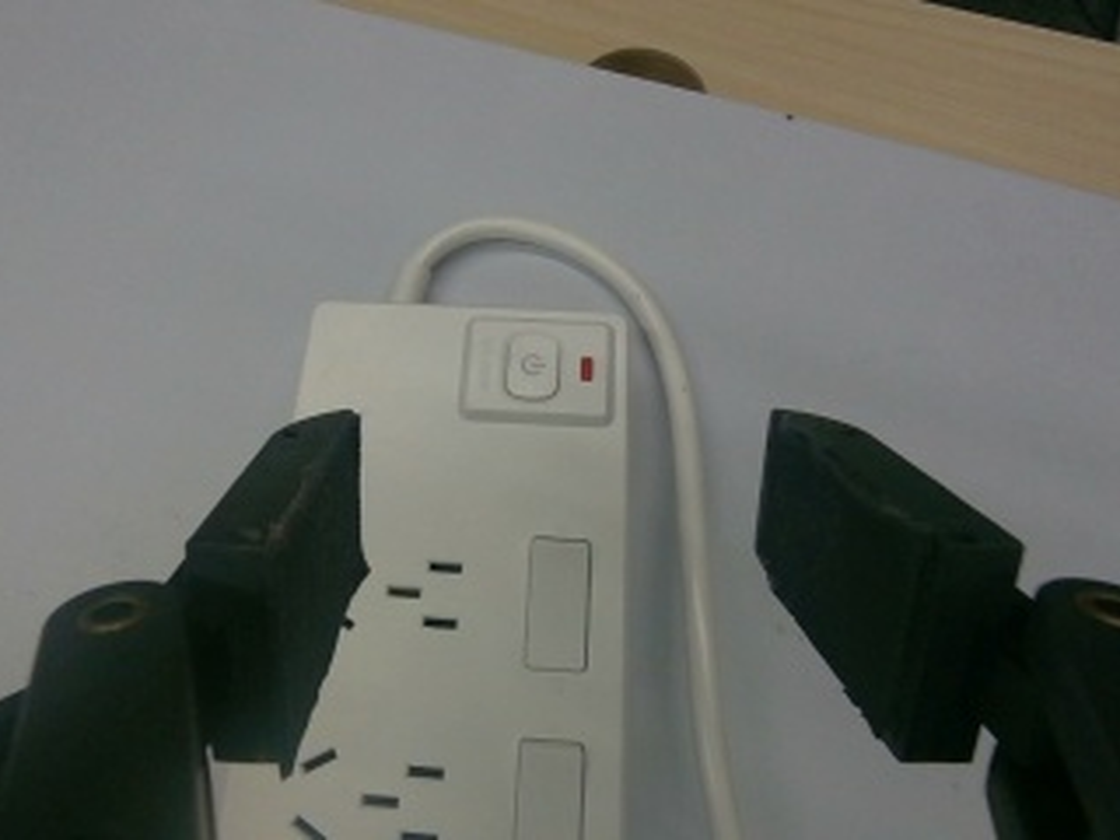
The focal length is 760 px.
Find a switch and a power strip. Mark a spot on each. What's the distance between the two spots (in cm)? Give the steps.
Switch: at (558, 607), depth ≈ 17.3 cm
Power strip: at (463, 733), depth ≈ 16.4 cm
Offset across the image ≈ 3.3 cm
Depth offset = 17.3 - 16.4 = 0.9 cm
Straight-line distance = sqrt(offset across the image^2 + depth offset^2) = sqrt(3.3^2 + 0.9^2) = 3.4 cm
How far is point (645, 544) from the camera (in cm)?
20.3
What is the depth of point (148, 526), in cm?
21.1
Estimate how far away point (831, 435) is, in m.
0.092
